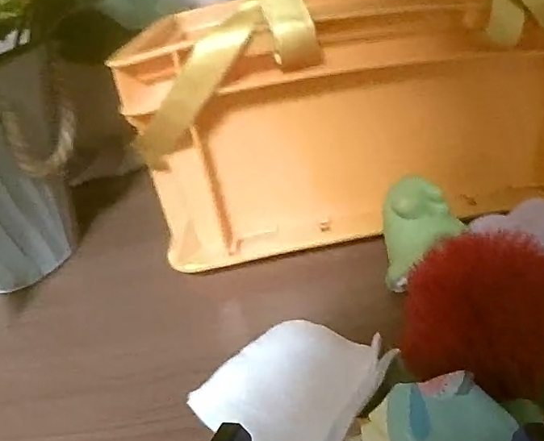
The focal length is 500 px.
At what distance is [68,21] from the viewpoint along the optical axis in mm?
365

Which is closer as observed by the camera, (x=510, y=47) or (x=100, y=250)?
(x=510, y=47)

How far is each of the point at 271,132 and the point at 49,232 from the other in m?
0.196

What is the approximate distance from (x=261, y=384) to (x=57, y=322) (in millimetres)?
165

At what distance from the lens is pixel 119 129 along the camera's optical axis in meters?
0.477

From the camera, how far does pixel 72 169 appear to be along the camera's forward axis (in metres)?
0.494

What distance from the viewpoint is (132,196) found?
439 mm

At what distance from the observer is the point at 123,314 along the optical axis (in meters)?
0.299

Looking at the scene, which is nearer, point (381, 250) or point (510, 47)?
point (510, 47)

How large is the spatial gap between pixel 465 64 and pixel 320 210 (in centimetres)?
12.0

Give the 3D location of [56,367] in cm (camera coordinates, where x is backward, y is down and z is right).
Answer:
(-27.2, 8.1, -13.4)

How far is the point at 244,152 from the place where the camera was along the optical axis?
277mm

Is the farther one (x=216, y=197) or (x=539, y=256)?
(x=216, y=197)

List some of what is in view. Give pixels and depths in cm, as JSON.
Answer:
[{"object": "orange crate", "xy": [363, 135], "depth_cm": 27.4}, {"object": "folded white cloth", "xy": [290, 401], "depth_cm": 21.0}, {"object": "red fluffy ball", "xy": [484, 313], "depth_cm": 16.7}]

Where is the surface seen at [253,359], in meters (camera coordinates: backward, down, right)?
(-0.236, 0.067, -0.010)

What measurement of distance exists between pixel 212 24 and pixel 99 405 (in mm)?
297

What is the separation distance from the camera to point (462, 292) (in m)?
0.173

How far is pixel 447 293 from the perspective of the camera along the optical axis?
176 millimetres
